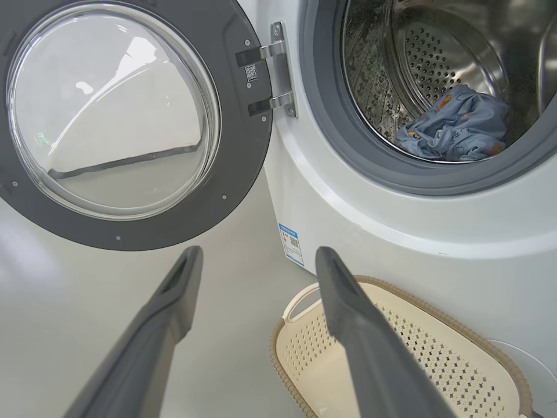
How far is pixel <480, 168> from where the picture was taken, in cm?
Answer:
30.5
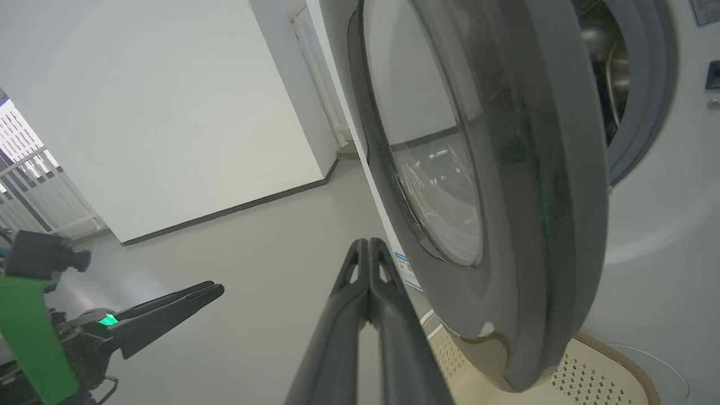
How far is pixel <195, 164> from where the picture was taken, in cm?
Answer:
164.6
